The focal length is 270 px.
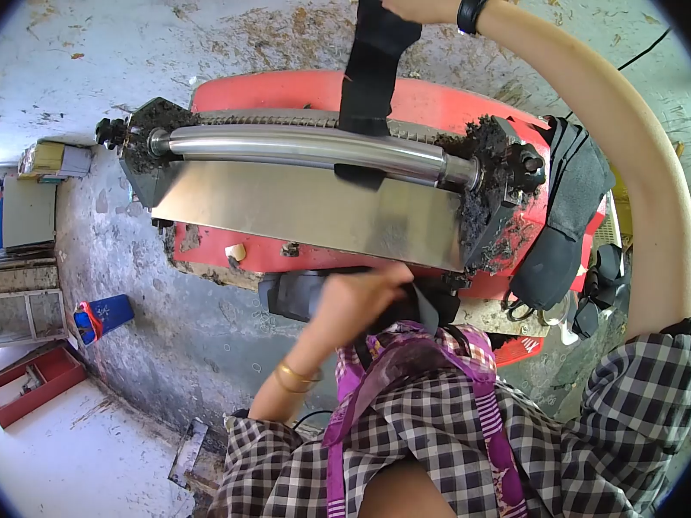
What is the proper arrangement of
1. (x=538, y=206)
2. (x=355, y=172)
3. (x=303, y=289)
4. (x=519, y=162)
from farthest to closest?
(x=303, y=289) > (x=355, y=172) > (x=538, y=206) > (x=519, y=162)

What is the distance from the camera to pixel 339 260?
53.6cm

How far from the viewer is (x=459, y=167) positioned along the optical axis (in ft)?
0.894

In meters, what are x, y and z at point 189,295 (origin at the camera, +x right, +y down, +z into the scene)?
(-0.921, 0.221, 1.369)

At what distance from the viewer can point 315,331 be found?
30.1cm

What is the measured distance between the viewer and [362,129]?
1.122 feet

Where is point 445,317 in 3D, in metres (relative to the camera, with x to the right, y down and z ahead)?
(0.209, 0.122, 0.518)

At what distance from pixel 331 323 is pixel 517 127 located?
1.051ft

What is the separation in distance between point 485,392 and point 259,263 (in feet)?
1.603

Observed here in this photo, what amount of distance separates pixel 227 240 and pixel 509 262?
54.4cm

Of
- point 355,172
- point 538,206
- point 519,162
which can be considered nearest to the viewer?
point 519,162

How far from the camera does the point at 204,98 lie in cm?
50.3

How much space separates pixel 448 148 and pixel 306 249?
336mm

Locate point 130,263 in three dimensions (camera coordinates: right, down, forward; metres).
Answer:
(-1.478, 0.030, 1.386)

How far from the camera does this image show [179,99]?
2.906 feet

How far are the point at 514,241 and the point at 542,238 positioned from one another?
0.184ft

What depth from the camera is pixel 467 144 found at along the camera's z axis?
12.70 inches

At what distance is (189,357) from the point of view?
56.12 inches

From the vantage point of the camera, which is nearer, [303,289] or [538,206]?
[538,206]

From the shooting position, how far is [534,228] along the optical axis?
242mm

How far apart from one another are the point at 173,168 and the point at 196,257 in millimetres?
257

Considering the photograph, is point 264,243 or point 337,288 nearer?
point 337,288
